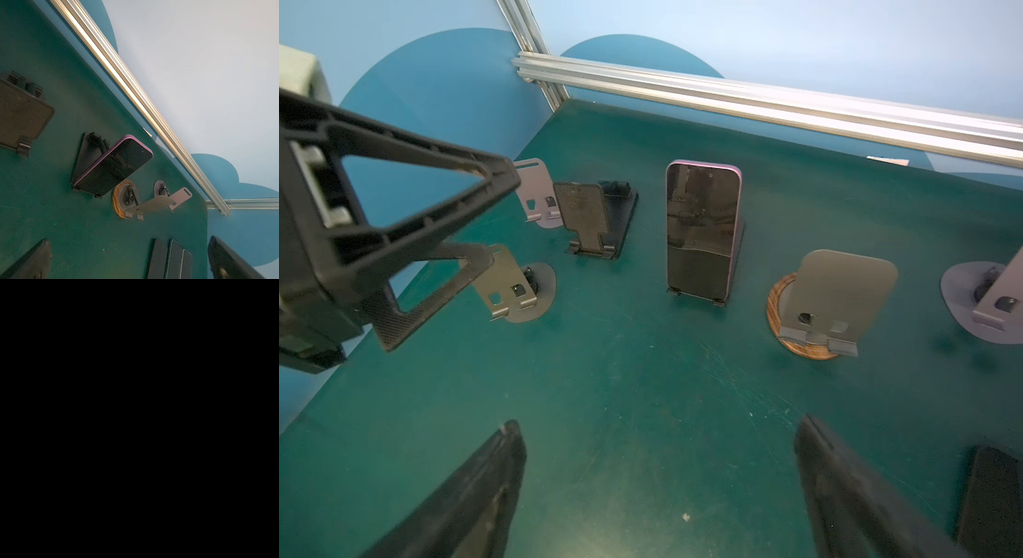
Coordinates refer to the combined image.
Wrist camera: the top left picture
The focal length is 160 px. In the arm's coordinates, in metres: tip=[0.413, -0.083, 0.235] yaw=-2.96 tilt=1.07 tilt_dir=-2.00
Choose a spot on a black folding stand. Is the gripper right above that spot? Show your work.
Black folding stand: pixel (84, 157)
Spot straight below the gripper: (20, 227)
Offset right in the image ≈ 0.089 m
Offset up in the image ≈ 0.122 m
Image right, in the arm's axes = (cos(yaw), sin(yaw)) = (cos(-2.96), sin(-2.96)) = (-0.984, -0.181)
Image up, in the arm's axes = (-sin(yaw), cos(yaw)) = (0.181, -0.984)
Move = offset right × image right + offset up × image up = 0.089 × (-0.984, -0.181) + 0.122 × (0.181, -0.984) = (-0.065, -0.136) m
Target = tip + move = (0.413, -0.083) + (-0.065, -0.136) = (0.348, -0.219) m
Distance to move = √((-0.065)² + (-0.136)²) = 0.151 m
Lined up (within 0.02 m)? 0.151 ≥ 0.02, so no
